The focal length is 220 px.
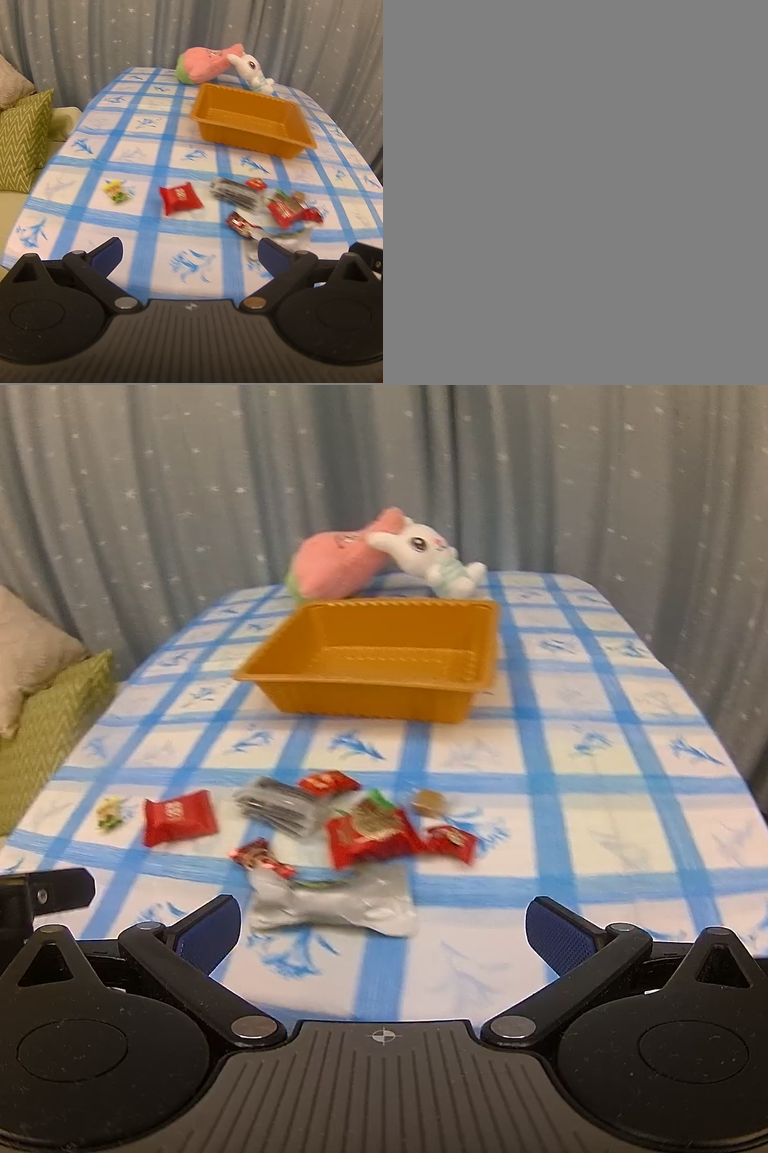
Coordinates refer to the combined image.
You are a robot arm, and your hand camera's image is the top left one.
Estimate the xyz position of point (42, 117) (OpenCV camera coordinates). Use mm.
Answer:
(-658, -325, 769)

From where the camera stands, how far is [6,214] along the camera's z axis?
0.622 metres

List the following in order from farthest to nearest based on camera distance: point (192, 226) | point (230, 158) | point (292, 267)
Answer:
point (230, 158), point (192, 226), point (292, 267)

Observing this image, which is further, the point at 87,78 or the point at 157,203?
the point at 87,78

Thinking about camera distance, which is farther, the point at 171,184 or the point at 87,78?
the point at 87,78

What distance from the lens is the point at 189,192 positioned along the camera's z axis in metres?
0.335

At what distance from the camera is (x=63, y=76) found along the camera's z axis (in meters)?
0.884

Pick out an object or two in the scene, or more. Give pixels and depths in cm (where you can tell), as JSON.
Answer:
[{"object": "dark red twisted wrapper", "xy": [239, 224], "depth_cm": 30.7}, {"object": "puffy red square packet", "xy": [179, 198], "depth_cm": 31.5}, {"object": "dark striped flat packet", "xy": [236, 193], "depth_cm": 33.8}, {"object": "small yellow-and-green packet", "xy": [115, 191], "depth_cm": 33.4}, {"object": "orange rectangular plastic tray", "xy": [293, 138]}, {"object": "white plush rabbit", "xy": [251, 70], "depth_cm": 61.2}]

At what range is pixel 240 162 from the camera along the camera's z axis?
1.409 ft

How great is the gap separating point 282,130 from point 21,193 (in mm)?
961

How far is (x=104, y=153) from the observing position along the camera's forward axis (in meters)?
0.404

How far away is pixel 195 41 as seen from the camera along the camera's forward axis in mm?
822

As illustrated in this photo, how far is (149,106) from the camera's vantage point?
553 mm

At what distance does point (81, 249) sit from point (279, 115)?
0.563 m

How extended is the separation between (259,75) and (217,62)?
14.4cm

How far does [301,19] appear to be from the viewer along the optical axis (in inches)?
25.84

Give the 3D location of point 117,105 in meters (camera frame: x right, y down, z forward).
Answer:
(-0.201, -0.232, 0.542)

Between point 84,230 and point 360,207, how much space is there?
1.726 ft
